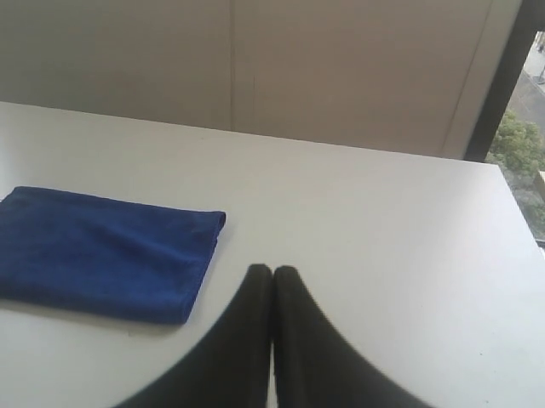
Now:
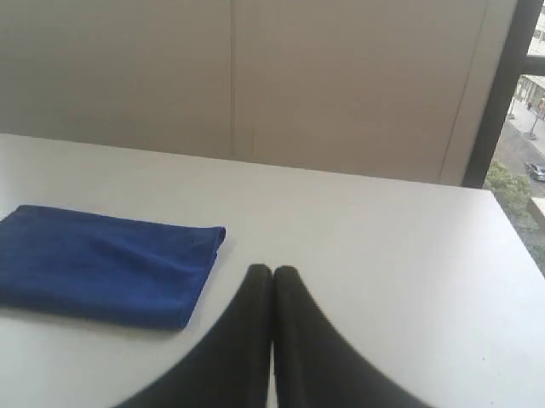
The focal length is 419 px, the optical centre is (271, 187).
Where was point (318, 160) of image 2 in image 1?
[321, 122]
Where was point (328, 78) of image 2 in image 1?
[333, 36]
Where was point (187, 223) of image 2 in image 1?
[187, 205]
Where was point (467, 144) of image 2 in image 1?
[476, 105]
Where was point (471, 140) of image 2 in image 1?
[480, 102]
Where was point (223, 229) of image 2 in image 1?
[223, 213]
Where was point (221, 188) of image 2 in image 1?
[221, 164]
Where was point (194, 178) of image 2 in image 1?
[193, 153]
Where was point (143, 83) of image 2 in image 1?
[137, 41]
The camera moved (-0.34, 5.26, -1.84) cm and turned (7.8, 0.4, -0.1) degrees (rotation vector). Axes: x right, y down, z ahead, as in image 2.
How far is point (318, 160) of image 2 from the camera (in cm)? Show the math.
Match in image 1: (321, 122)
Lens distortion: small
With the camera's turn undone = (321, 122) rotated by (-7.8, -0.4, 0.1) degrees = (318, 180)
Disparity in y = 180 - 160 = 20 px
Pixels from centre = 180 - 187 = -7 px
Depth = (focal length × move down - pixels from centre × move ahead) / disparity = (419 × 5.26 - (-7) × (-1.84)) / 20 = (2203.94 - 12.88) / 20 = 2191.06 / 20 = 109.6 cm
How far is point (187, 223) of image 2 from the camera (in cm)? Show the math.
Match in image 1: (187, 205)
Lens distortion: small
With the camera's turn undone = (187, 205) rotated by (-7.8, -0.4, 0.1) degrees = (183, 263)
Disparity in y = 263 - 223 = 40 px
Pixels from centre = 263 - 187 = 76 px
Depth = (focal length × move down - pixels from centre × move ahead) / disparity = (419 × 5.26 - 76 × (-1.84)) / 40 = (2203.94 - (-139.84)) / 40 = 2343.78 / 40 = 58.6 cm
